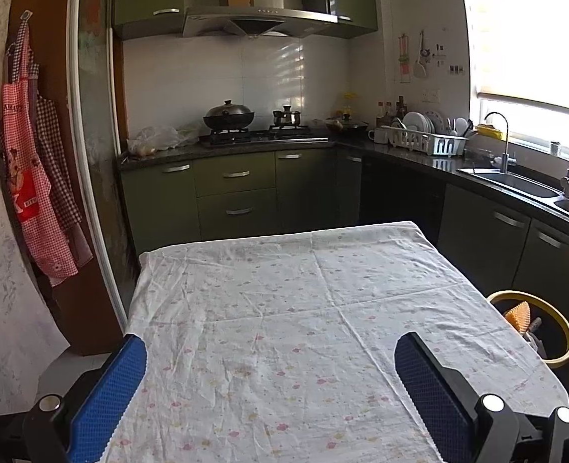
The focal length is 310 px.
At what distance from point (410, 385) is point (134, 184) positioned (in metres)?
1.671

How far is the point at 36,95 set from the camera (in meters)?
0.741

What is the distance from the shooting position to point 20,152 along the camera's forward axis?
28.99 inches

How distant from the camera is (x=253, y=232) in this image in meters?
1.836

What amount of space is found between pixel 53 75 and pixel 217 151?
97.7 cm

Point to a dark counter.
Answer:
(444, 164)

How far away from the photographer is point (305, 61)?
2.083 metres

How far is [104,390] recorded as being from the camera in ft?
0.236

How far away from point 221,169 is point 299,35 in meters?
1.249

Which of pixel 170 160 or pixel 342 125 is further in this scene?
pixel 342 125

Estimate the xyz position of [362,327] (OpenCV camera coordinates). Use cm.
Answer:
(11.1, 13.3, 41.1)

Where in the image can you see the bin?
(564,324)

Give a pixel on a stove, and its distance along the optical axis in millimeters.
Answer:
(264, 134), 1876 millimeters

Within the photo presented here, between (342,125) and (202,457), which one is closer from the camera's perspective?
(202,457)

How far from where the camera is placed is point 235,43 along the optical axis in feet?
6.126

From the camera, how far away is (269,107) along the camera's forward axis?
6.918 ft

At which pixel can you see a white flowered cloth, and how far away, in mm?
[269, 350], 373 mm

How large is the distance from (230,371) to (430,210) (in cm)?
111.9

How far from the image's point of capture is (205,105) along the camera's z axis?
194.9cm

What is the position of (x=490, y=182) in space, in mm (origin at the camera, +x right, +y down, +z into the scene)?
(752, -190, 932)

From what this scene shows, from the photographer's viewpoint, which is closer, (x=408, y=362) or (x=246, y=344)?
(x=408, y=362)
